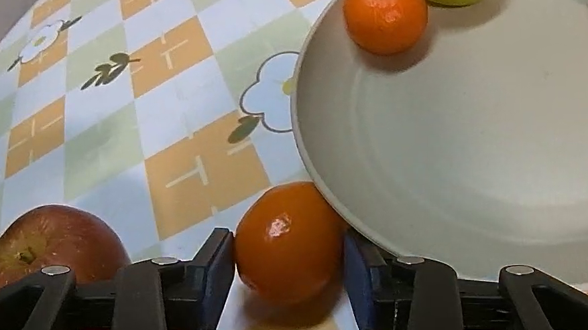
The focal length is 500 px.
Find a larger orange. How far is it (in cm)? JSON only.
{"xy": [286, 243], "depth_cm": 13.7}
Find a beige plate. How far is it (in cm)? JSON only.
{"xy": [536, 134], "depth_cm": 16.7}
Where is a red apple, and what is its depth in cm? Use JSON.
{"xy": [70, 237], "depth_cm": 15.7}
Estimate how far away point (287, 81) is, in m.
0.246
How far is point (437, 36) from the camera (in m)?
0.218
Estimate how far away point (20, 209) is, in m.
0.266
